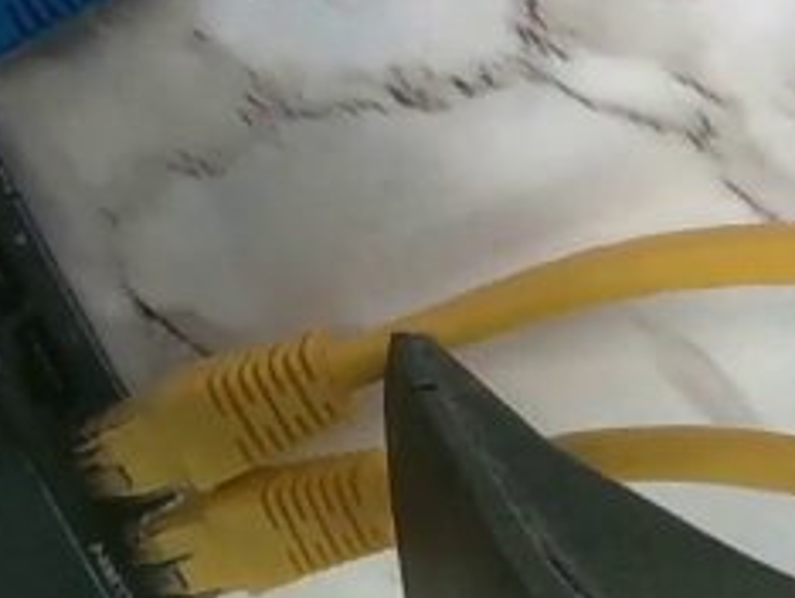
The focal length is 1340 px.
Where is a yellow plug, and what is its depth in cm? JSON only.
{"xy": [276, 528], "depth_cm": 16.0}
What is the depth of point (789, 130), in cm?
14.0
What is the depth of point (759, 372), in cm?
15.1
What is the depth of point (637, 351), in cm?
15.5
